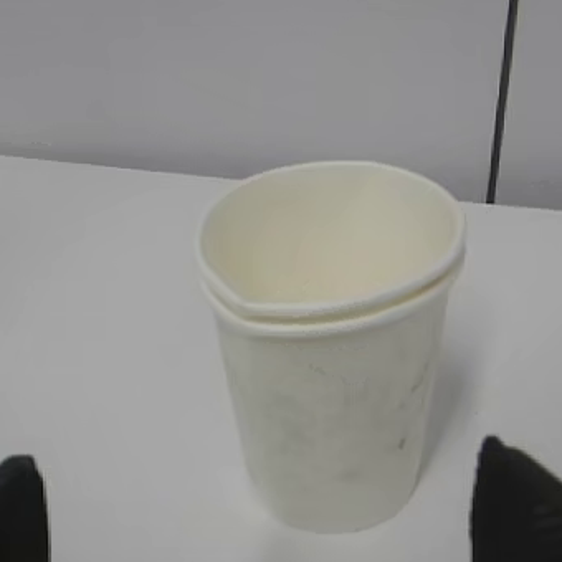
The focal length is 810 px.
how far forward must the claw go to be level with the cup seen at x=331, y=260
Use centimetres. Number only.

12.9

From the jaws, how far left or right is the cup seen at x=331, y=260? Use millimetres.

right 24

